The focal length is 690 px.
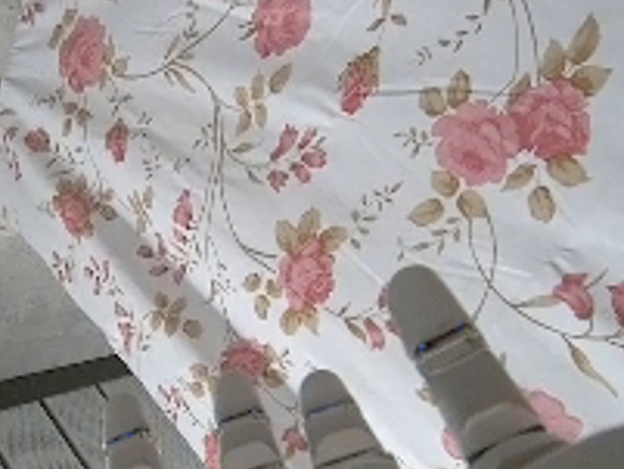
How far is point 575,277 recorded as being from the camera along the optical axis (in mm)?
528

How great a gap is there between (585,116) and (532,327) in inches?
5.06

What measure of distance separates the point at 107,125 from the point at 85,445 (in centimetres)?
94.8

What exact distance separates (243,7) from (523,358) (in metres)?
0.374

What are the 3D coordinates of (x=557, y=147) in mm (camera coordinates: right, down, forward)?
(152, -47, 543)

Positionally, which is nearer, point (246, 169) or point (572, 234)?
point (572, 234)

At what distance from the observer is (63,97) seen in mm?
821

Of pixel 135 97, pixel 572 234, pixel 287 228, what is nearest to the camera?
pixel 572 234

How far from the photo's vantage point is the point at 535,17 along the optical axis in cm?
55.7

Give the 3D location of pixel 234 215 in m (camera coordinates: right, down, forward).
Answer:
(-0.076, -0.016, 0.670)

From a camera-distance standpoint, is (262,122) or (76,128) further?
(76,128)

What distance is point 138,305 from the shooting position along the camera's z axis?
2.400ft

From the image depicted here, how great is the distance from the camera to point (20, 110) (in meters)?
0.869

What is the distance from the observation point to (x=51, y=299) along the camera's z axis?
143.9 centimetres

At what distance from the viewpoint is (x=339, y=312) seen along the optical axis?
605mm

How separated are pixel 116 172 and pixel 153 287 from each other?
5.16 inches

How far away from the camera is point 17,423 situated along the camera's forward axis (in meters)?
1.400

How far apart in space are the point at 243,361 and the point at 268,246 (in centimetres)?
10.8

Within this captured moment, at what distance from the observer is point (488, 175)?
56.2 cm

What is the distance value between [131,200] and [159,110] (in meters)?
0.091

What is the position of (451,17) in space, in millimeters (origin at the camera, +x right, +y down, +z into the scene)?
(90, -139, 586)

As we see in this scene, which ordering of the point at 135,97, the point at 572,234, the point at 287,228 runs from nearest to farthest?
the point at 572,234 < the point at 287,228 < the point at 135,97
